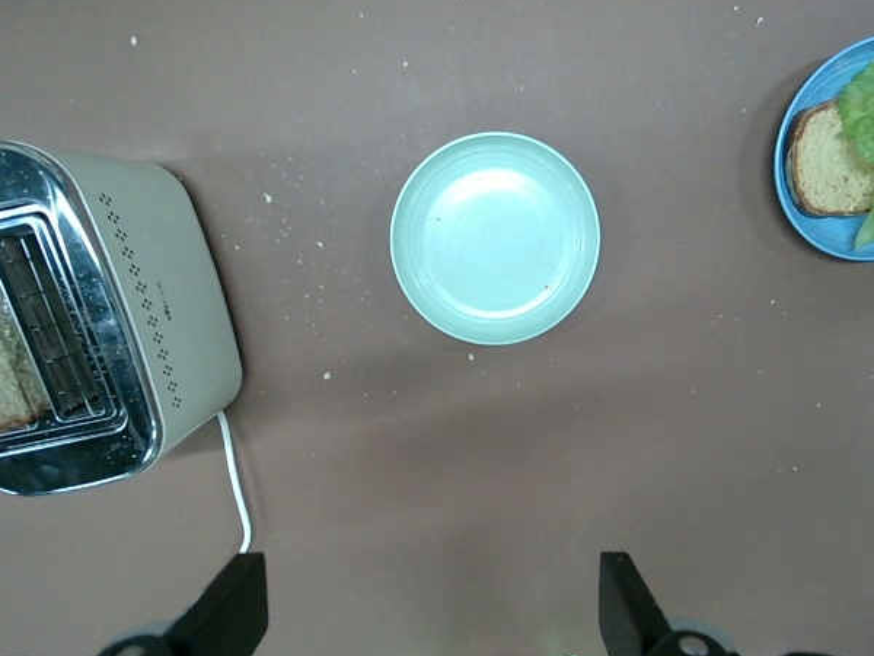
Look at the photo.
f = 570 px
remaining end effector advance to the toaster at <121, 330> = 23.7 centimeters
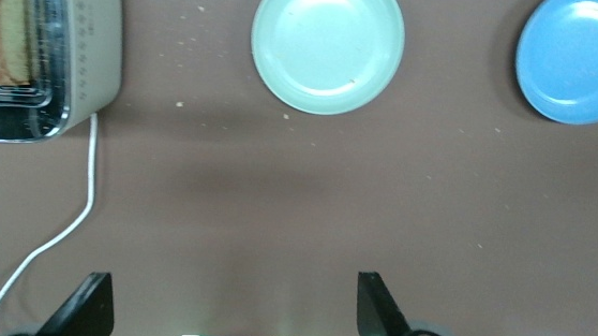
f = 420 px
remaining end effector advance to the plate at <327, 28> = 41.0 centimeters
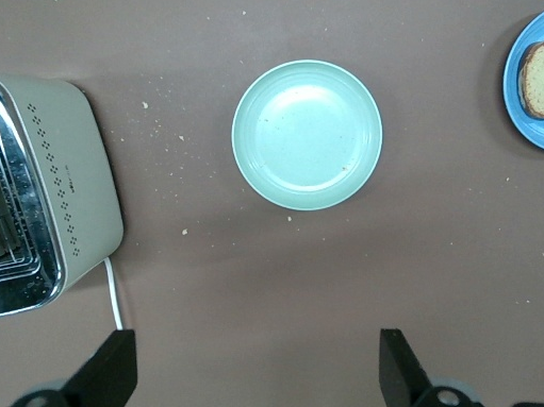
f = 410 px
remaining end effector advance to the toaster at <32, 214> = 23.9 centimeters
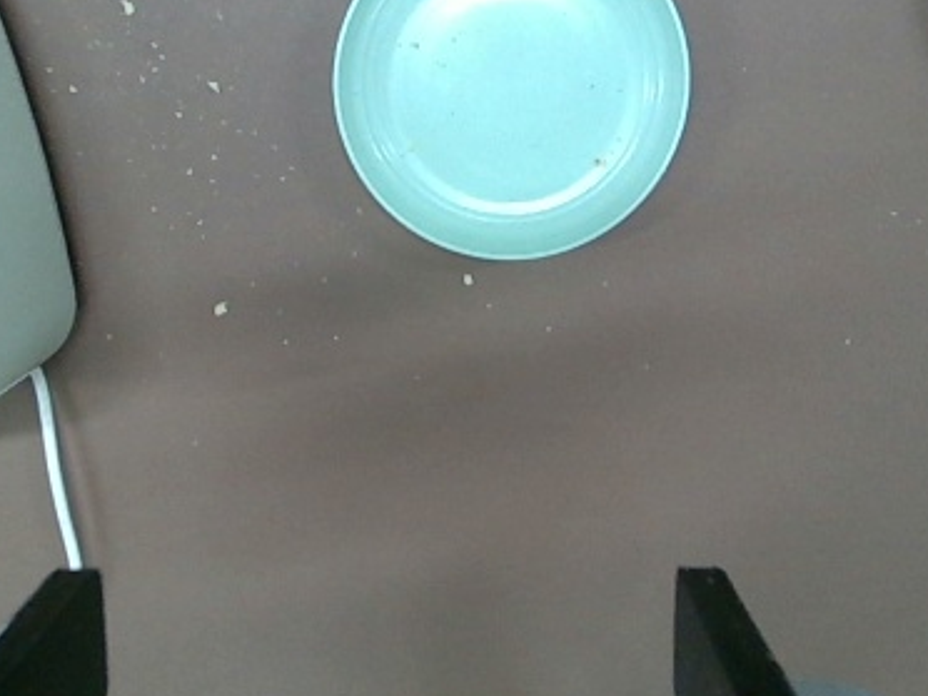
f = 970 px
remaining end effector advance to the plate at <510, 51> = 40.1 centimeters
